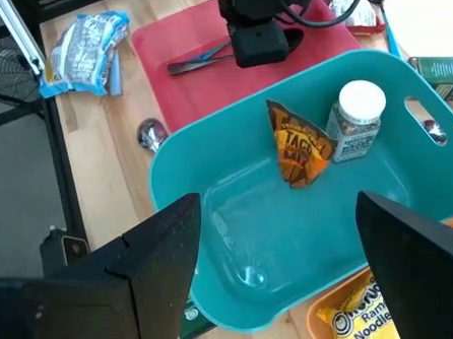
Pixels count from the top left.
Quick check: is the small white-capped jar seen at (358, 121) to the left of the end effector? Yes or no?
no
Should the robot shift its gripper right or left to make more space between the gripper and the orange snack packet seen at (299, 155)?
left
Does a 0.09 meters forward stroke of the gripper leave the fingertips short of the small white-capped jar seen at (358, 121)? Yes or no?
yes
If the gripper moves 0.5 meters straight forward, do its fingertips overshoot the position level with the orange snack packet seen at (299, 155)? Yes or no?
yes
